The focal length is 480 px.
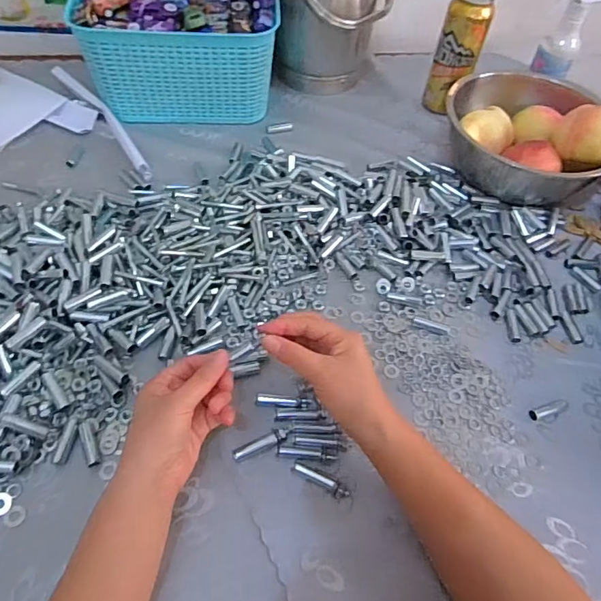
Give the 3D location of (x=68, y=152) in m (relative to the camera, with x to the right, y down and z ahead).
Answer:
(-0.324, -0.207, 0.672)

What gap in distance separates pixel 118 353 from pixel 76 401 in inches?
2.35

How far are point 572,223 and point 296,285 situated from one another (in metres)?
0.391

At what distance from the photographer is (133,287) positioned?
0.516 m

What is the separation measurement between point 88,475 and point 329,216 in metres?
0.377

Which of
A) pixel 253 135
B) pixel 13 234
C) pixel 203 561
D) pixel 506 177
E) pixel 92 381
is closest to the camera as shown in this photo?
pixel 203 561

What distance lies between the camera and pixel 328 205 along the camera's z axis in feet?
1.942

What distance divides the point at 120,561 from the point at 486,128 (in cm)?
65.1

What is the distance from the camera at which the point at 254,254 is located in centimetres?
56.1

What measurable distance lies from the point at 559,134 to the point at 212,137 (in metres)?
0.480

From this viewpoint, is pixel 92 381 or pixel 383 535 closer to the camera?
pixel 383 535

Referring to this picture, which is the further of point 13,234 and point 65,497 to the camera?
point 13,234

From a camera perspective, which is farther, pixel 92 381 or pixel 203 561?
pixel 92 381

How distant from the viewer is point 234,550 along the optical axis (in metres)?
0.391

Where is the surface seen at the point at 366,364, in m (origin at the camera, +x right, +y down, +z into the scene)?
(0.056, 0.053, 0.404)

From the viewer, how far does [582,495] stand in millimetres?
438

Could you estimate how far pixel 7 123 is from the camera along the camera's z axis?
69.3cm

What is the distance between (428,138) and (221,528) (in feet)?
2.045

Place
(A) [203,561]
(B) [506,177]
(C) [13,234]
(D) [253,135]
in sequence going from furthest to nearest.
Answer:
(D) [253,135], (B) [506,177], (C) [13,234], (A) [203,561]

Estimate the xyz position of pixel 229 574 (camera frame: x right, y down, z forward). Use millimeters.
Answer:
(-57, 217, 382)

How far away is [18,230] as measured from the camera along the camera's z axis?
547 mm

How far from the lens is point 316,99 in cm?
79.6

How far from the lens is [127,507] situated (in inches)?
13.50
